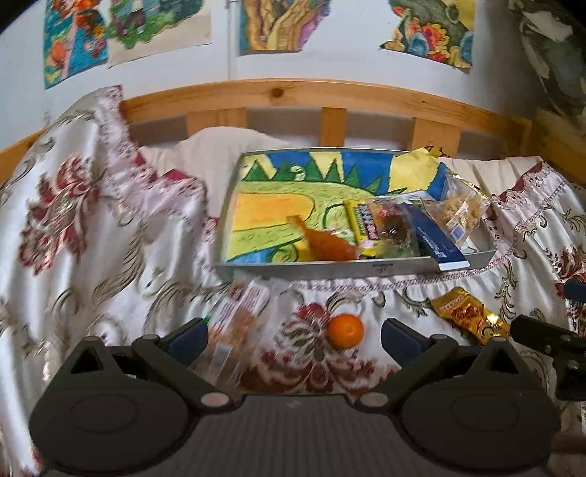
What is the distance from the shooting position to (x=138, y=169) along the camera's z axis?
0.363 metres

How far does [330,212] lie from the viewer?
383 mm

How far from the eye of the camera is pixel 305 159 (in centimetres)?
45.3

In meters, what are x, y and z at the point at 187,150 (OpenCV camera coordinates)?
(-0.183, -0.178, 0.413)

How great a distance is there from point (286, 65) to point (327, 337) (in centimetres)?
50.8

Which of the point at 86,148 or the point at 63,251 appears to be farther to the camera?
the point at 86,148

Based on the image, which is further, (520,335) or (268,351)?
(268,351)

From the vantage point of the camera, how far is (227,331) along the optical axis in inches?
8.53

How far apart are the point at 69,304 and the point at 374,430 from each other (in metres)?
0.247

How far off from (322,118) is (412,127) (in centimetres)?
18.9

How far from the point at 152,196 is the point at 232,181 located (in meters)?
0.124

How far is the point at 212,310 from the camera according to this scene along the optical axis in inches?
10.10

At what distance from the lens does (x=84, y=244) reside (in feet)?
0.757

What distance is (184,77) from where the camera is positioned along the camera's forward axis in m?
0.451

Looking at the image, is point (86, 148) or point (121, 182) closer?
point (86, 148)

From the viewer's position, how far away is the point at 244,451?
41mm

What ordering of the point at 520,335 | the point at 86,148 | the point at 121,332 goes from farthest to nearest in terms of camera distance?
the point at 86,148, the point at 121,332, the point at 520,335

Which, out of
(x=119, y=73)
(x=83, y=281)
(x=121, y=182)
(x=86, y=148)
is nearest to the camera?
(x=83, y=281)

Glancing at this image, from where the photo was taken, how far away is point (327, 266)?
0.940 ft

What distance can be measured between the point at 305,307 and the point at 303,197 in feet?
0.649

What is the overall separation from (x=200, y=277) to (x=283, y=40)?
1.561 feet

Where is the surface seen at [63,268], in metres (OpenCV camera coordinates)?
(-0.212, 0.013, 0.181)

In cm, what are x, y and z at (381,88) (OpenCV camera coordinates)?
(16.3, -31.0, 42.2)
